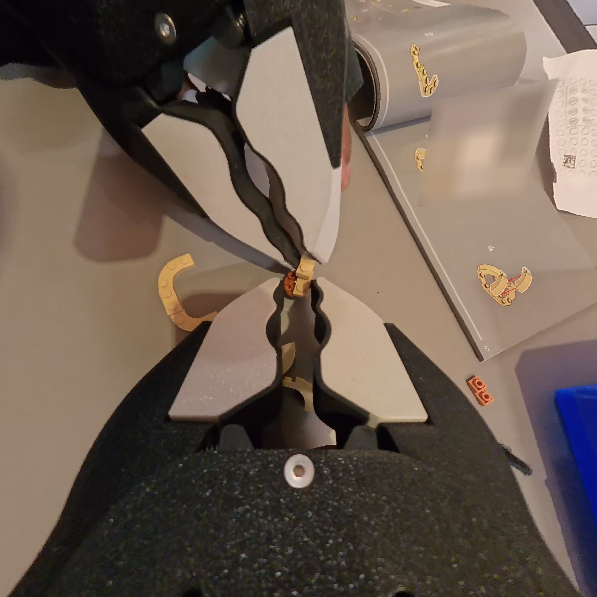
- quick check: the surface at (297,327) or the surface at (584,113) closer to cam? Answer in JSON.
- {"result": "surface at (297,327)"}
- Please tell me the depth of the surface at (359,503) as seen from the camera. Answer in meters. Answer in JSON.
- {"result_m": 0.045}
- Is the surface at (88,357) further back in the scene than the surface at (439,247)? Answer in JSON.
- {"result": false}
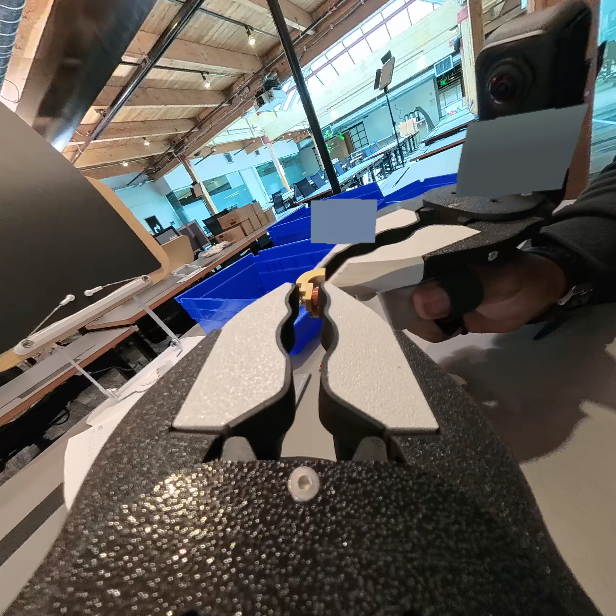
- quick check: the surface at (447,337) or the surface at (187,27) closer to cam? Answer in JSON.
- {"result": "surface at (447,337)"}
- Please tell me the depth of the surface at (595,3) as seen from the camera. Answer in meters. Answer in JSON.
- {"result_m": 0.996}
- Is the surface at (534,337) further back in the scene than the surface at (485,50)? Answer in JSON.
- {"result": true}
